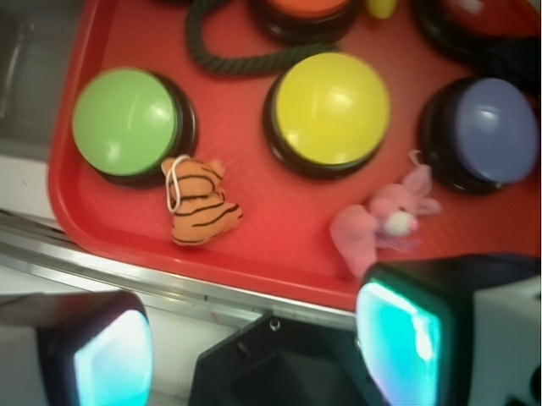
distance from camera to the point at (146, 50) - 21cm.
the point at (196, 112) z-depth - 20cm.
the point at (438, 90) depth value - 20cm.
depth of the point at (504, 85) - 18cm.
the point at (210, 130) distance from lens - 21cm.
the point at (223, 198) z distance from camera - 20cm.
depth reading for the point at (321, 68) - 17cm.
